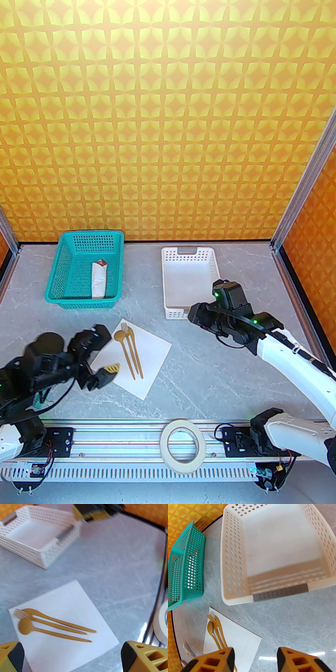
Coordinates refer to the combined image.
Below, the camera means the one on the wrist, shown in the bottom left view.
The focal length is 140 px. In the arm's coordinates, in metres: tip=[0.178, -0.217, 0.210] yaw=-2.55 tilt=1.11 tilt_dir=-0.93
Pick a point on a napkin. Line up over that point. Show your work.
Napkin: at (68, 600)
Going straight down, the gripper lands at: (71, 657)
Offset right in the image ≈ -0.004 m
Offset up in the image ≈ 0.140 m
Image right, in the arm's axes = (cos(yaw), sin(yaw)) = (cos(-2.55), sin(-2.55)) = (-0.830, -0.558)
Image up, in the arm's axes = (-sin(yaw), cos(yaw)) = (0.558, -0.830)
Move = offset right * image right + offset up * image up = -0.004 * (-0.830, -0.558) + 0.140 * (0.558, -0.830) = (0.081, -0.114) m
Goal = tip + move = (0.178, -0.217) + (0.081, -0.114) = (0.259, -0.331) m
Length of the move = sqrt(0.081^2 + (-0.114)^2) = 0.140 m
Lined up before moving (within 0.02 m)? 0.140 >= 0.02, so no
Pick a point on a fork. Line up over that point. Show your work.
Fork: at (30, 617)
Going straight down, the gripper lands at: (71, 657)
Offset right in the image ≈ -0.096 m
Offset up in the image ≈ 0.096 m
Image right, in the arm's axes = (cos(yaw), sin(yaw)) = (cos(-2.55), sin(-2.55)) = (-0.830, -0.558)
Image up, in the arm's axes = (-sin(yaw), cos(yaw)) = (0.558, -0.830)
Move = offset right * image right + offset up * image up = -0.096 * (-0.830, -0.558) + 0.096 * (0.558, -0.830) = (0.133, -0.026) m
Goal = tip + move = (0.178, -0.217) + (0.133, -0.026) = (0.311, -0.243) m
Length of the move = sqrt(0.133^2 + (-0.026)^2) = 0.136 m
Lined up before moving (within 0.02 m)? 0.136 >= 0.02, so no
